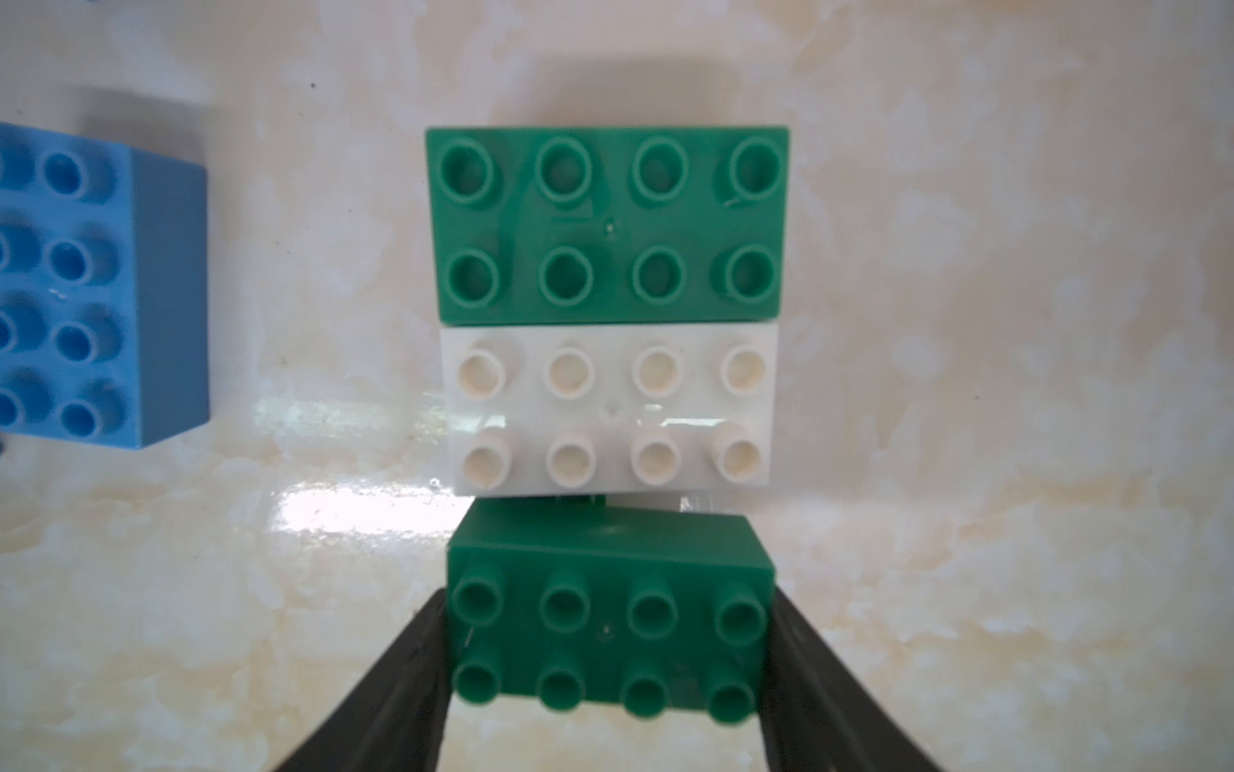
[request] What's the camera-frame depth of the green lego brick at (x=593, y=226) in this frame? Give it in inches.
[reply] Maybe 3.0in.
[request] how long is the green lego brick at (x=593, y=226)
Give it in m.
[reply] It comes to about 0.062m.
